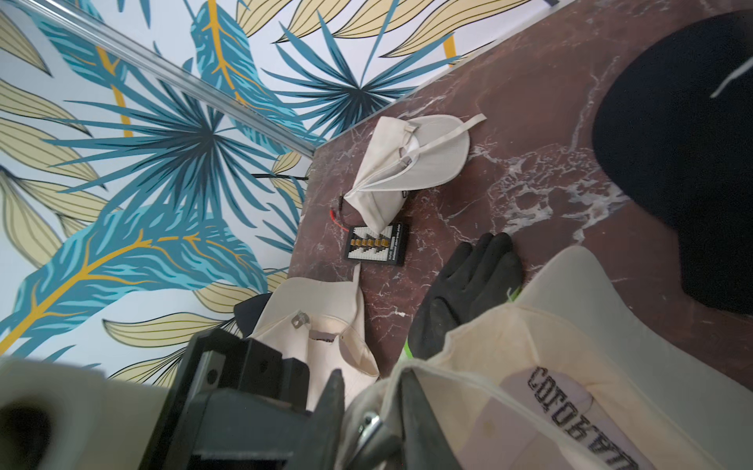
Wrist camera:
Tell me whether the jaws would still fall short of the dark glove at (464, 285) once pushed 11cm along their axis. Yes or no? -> yes
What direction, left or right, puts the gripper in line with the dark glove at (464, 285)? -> right
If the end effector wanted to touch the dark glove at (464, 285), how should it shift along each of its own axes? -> right by 11.6cm, down by 11.5cm, forward by 20.5cm
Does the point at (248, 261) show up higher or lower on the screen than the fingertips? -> higher
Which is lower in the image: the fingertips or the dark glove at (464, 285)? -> the fingertips
